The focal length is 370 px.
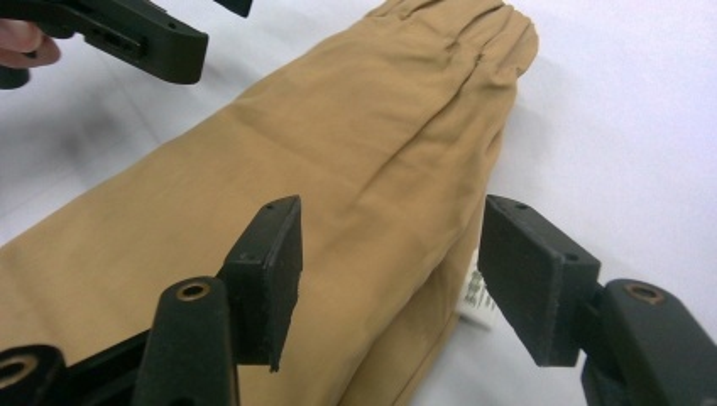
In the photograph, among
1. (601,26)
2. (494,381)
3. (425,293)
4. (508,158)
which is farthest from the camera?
(601,26)

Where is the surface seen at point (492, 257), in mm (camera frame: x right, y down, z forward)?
(35, 14, 95)

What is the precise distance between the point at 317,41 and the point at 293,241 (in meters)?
0.198

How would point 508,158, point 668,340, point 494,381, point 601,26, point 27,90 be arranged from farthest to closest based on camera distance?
point 27,90, point 601,26, point 508,158, point 494,381, point 668,340

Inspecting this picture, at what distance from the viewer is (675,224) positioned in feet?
0.467

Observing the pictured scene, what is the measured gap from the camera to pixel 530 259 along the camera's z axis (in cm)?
7.8

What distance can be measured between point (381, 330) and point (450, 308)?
0.027m

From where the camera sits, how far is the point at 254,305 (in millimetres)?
66

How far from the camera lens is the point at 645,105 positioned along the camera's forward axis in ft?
0.571

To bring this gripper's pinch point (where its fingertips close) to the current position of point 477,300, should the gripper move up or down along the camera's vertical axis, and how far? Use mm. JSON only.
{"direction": "down", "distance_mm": 28}

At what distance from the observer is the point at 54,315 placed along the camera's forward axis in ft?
0.509

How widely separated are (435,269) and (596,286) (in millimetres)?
77

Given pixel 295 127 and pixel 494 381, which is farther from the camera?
pixel 295 127

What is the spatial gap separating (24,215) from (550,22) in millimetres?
322

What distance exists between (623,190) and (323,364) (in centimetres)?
14.1

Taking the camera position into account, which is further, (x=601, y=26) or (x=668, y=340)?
(x=601, y=26)

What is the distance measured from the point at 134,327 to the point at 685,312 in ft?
0.548

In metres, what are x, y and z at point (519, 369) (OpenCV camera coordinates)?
(0.055, 0.056, 0.122)

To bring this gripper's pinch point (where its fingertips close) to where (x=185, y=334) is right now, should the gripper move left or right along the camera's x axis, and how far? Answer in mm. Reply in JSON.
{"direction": "left", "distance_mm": 34}

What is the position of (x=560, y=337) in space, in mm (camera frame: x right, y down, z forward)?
(41, 27, 73)

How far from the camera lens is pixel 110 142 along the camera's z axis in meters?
0.224

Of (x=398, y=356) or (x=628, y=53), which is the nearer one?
(x=398, y=356)

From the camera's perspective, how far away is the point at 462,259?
0.147 m

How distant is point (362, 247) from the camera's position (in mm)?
151

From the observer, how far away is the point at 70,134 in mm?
235

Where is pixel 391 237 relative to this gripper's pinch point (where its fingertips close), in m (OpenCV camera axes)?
(0.005, 0.006, 0.039)

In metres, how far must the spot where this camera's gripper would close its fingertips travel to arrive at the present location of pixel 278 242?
0.046
